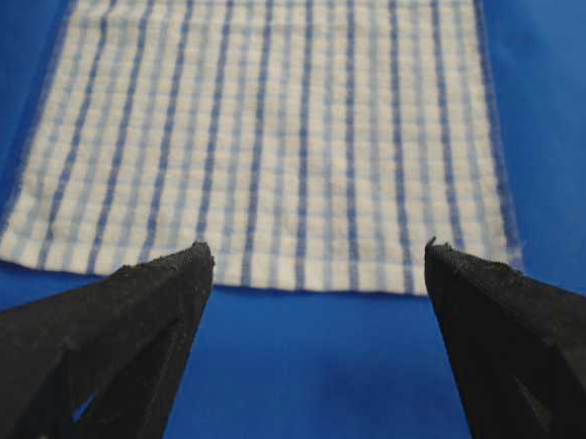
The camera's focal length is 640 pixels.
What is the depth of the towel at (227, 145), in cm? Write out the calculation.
Real span ≈ 25.9 cm
Edges: (24, 145), (499, 145)
Span in pixels = 499 − 24 = 475 px
Depth = focal length × real span / span in pixels = 640 × 25.9 / 475 = 34.9 cm
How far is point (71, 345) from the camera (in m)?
0.095
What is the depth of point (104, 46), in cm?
39.4
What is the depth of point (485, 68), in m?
0.371
